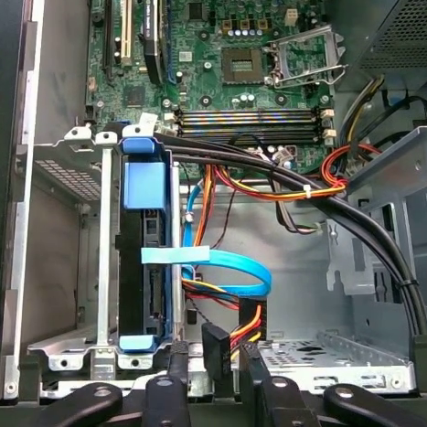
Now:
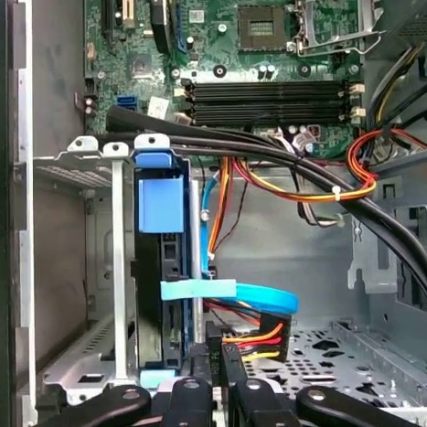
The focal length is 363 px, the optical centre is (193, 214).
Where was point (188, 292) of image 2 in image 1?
[166, 257]
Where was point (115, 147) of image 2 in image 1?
[106, 136]
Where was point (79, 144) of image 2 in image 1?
[74, 133]
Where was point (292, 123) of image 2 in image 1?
[270, 144]
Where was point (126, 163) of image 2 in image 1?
[115, 152]
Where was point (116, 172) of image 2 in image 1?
[106, 158]
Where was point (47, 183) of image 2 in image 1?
[44, 184]
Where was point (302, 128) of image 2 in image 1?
[280, 147]
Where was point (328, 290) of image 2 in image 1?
[313, 302]
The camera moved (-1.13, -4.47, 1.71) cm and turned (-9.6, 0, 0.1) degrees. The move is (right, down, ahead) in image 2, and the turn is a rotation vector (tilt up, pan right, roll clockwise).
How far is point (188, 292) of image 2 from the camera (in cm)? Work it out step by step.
In image 1: (166, 257)
Lens distortion: small
Corrected for the turn = (166, 257) rotated by (9.6, 0, -0.1) degrees = (166, 196)
Disparity in y = 196 - 292 = -96 px
Pixels from centre = 196 - 214 = -18 px
Depth = (focal length × move down - pixels from centre × move ahead) / disparity = (363 × (-4.47) - (-18) × 1.71) / (-96) = (-1622.61 - (-30.78)) / (-96) = -1591.83 / (-96) = 16.6 cm
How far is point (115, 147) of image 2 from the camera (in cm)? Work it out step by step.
In image 1: (106, 136)
Lens distortion: small
Corrected for the turn = (106, 136) rotated by (9.6, 0, -0.1) degrees = (101, 70)
Disparity in y = 70 - 147 = -77 px
Pixels from centre = 70 - 214 = -144 px
Depth = (focal length × move down - pixels from centre × move ahead) / disparity = (363 × (-4.47) - (-144) × 1.71) / (-77) = (-1622.61 - (-246.24)) / (-77) = -1376.37 / (-77) = 17.9 cm
